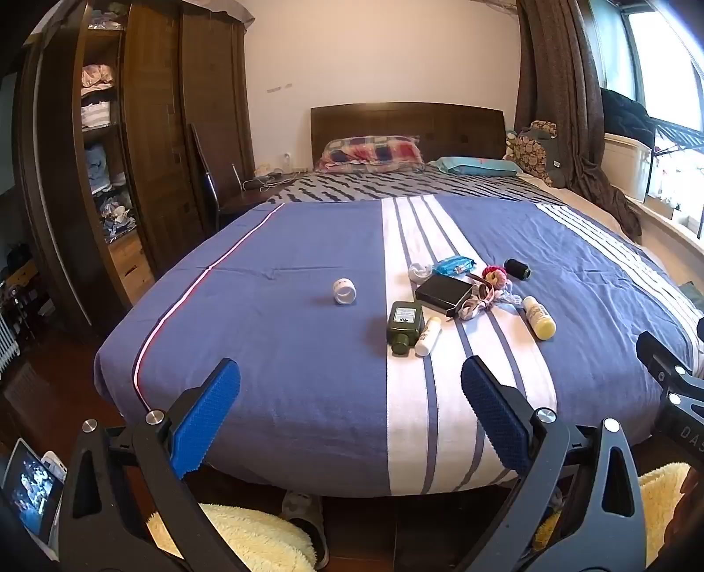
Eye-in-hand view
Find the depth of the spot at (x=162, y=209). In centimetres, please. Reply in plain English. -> The distance between the lens and the spot at (x=162, y=209) is 116.0 cm.
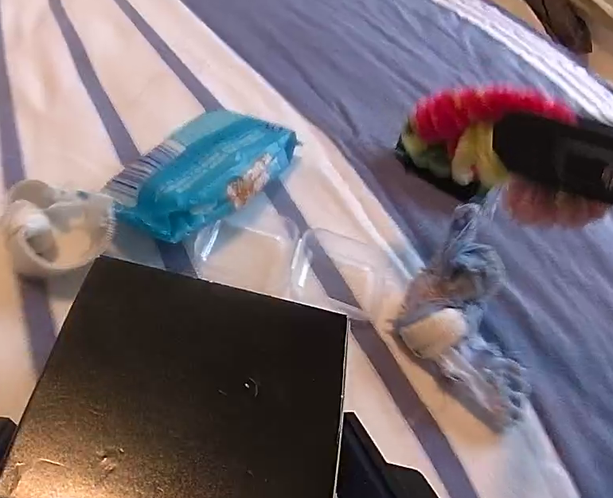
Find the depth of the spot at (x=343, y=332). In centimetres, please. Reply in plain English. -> The distance between the lens and the spot at (x=343, y=332) is 12.5 cm.
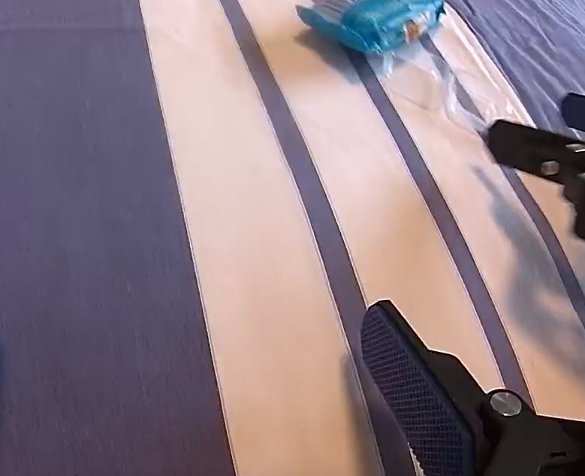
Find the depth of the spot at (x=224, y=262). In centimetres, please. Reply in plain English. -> The distance between the lens and the spot at (x=224, y=262) is 14.6 cm.
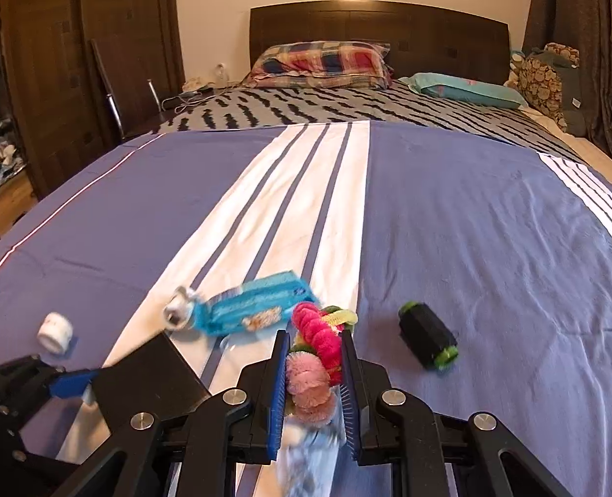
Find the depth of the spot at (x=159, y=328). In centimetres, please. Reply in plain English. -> The distance between the lens and the spot at (x=159, y=328) is 23.4 cm.
